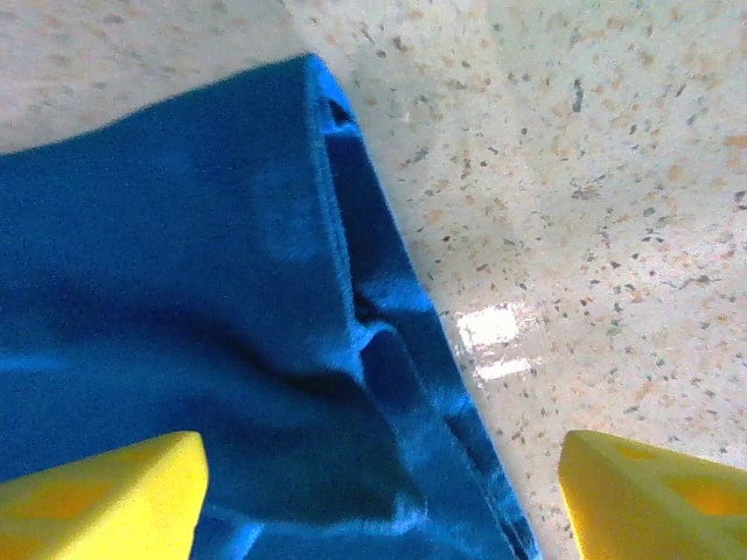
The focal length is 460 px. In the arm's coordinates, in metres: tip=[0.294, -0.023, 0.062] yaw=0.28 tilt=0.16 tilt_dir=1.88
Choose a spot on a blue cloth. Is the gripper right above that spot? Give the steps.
Blue cloth: pixel (208, 279)
Spot straight below the gripper: (381, 367)
Error right in the image ≈ -0.044 m
Error up in the image ≈ 0.029 m
Image right, in the arm's axes = (cos(yaw), sin(yaw)) = (cos(0.28), sin(0.28)) = (0.961, 0.276)
Image up, in the arm's axes = (-sin(yaw), cos(yaw)) = (-0.276, 0.961)
Move = error right · image right + error up · image up = -0.044 · (0.961, 0.276) + 0.029 · (-0.276, 0.961) = (-0.050, 0.016) m
Target = tip + move = (0.294, -0.023) + (-0.050, 0.016) = (0.244, -0.007) m
Distance to move = √((-0.050)² + 0.016²) = 0.052 m
Lined up (within 0.02 m)? 0.052 ≥ 0.02, so no
